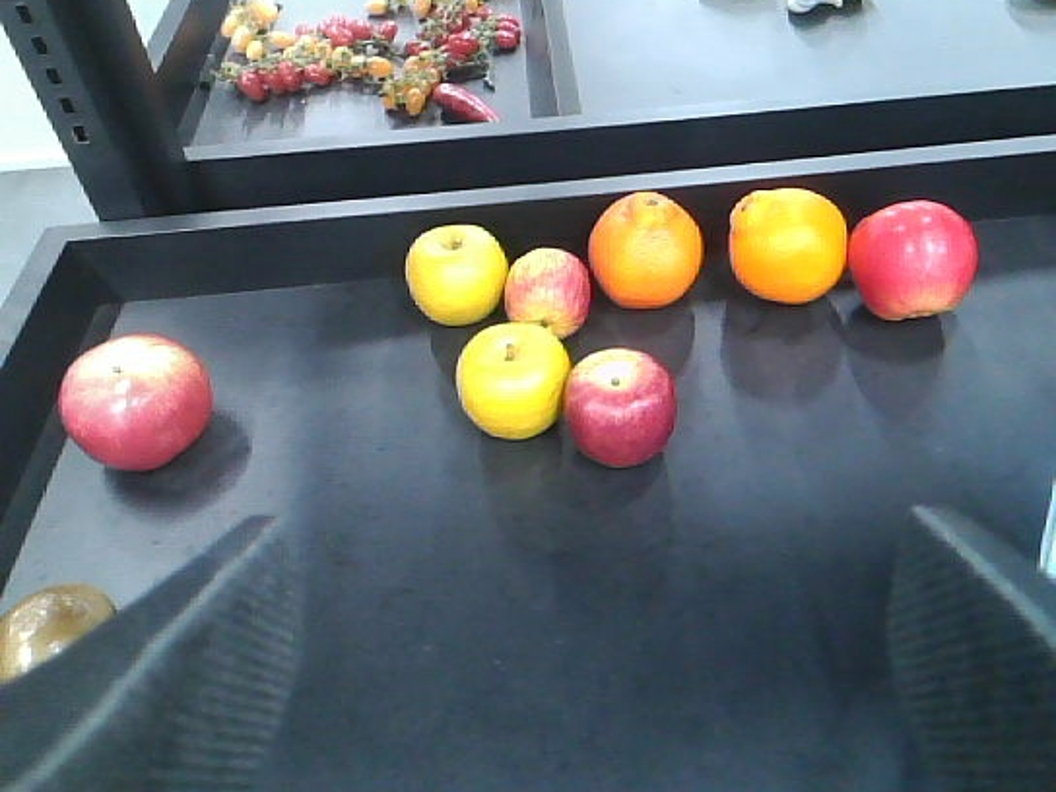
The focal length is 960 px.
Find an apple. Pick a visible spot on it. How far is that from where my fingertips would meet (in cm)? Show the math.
Where the fingertips would meet: at (600, 575), depth ~ 12.0 cm
Apple: at (136, 395), depth ~ 63.0 cm
Ahead = object depth - fingertip depth = 63.0 - 12.0 = 51.0 cm
Right of the fingertips ~ -29.9 cm
Down from the fingertips ~ 0.9 cm
Distance = sqrt(ahead**2 + right**2 + down**2) = sqrt(51.0**2 + (-29.9)**2 + 0.9**2) = 59.1 cm
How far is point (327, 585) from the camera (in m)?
0.601
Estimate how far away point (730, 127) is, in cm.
87.9
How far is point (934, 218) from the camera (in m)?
0.708
